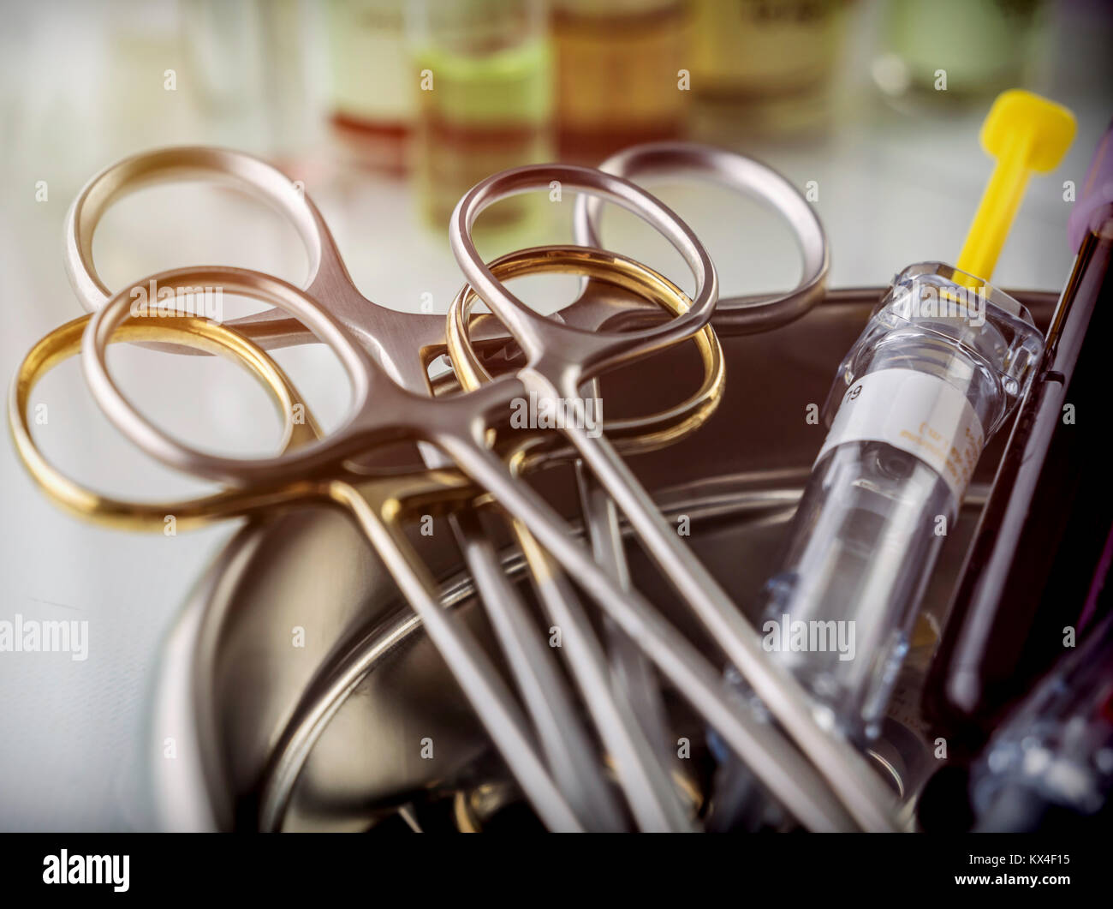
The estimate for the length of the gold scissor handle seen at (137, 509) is 3 centimetres.
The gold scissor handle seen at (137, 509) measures 2 centimetres across.
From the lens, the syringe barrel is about 19 centimetres away.
